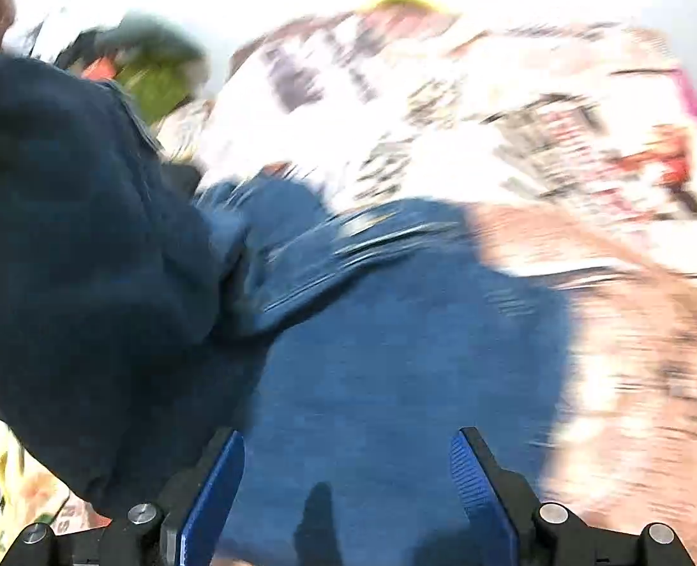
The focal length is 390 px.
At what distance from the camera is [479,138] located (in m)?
0.353

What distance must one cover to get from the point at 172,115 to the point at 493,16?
892mm

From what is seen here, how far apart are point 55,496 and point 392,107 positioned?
0.634 meters

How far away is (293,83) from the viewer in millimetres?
544

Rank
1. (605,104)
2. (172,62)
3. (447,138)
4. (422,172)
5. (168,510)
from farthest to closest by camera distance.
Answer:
1. (172,62)
2. (605,104)
3. (447,138)
4. (422,172)
5. (168,510)

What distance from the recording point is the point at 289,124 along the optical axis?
0.511 m

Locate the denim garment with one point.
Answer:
[388,376]

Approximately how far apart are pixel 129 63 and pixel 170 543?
171.2 cm

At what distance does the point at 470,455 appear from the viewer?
0.093 m

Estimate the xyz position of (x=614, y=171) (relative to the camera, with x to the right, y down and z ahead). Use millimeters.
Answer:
(299, -138, 362)

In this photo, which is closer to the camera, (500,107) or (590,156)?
(590,156)

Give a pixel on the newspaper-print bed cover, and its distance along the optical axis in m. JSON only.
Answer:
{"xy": [547, 127], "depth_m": 0.417}

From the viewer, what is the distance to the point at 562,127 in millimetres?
418

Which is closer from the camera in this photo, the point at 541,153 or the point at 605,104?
the point at 541,153

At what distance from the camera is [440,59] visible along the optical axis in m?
0.518

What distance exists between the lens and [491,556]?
0.067 meters

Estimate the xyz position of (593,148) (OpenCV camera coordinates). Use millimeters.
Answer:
(290, -172, 389)

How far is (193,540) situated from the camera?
0.208 ft

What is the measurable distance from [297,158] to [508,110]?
27.1 centimetres
